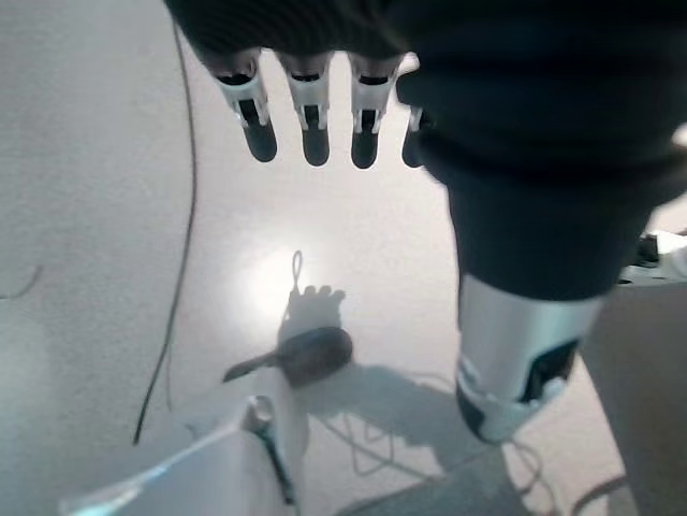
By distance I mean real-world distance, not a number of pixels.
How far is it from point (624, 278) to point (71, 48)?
1048 millimetres

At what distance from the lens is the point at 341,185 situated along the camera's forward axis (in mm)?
615

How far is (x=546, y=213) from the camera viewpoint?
68 mm

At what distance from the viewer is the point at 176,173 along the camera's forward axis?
0.569 m

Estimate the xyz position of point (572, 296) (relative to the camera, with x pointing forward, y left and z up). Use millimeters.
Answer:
(80, -52, -4)

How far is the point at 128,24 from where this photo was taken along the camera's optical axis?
2.017 feet

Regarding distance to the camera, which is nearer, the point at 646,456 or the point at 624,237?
the point at 624,237

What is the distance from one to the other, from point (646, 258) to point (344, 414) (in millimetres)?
530

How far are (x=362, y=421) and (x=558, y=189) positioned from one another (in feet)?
1.701

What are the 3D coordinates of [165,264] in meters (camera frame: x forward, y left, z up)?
(0.529, 0.291, 0.019)

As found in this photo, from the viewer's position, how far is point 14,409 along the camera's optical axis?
0.453 m

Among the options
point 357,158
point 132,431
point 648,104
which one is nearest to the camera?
point 648,104

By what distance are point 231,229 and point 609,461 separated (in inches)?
30.16

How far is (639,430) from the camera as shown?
60.9cm

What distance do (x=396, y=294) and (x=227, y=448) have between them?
0.393 metres

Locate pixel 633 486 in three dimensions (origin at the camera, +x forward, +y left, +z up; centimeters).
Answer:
(58.3, -49.6, -36.7)

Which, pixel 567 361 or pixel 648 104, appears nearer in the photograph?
pixel 648 104

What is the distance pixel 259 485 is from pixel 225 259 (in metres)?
0.393

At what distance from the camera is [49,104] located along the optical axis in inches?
22.03

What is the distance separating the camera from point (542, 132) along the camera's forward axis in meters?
0.060

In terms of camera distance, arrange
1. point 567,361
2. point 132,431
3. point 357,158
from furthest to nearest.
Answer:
point 132,431, point 357,158, point 567,361

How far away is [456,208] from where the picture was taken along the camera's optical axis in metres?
0.080

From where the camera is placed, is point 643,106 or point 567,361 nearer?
point 643,106
